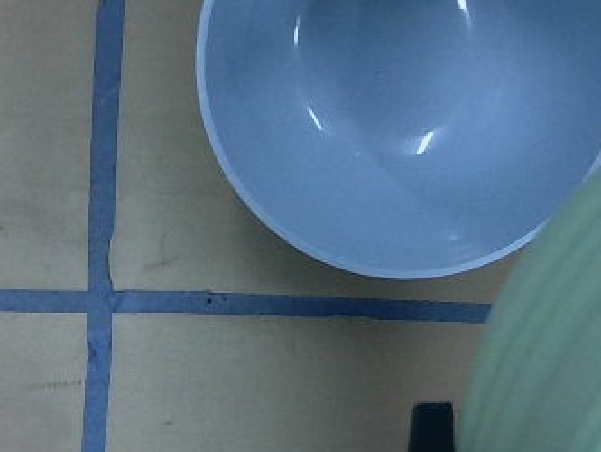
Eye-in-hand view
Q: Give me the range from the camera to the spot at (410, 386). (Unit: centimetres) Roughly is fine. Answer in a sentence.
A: In camera coordinates, the spot at (410, 386) has a depth of 40 centimetres.
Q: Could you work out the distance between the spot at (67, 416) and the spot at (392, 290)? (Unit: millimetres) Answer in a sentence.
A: As the crow flies, the spot at (67, 416) to the spot at (392, 290) is 152 millimetres.
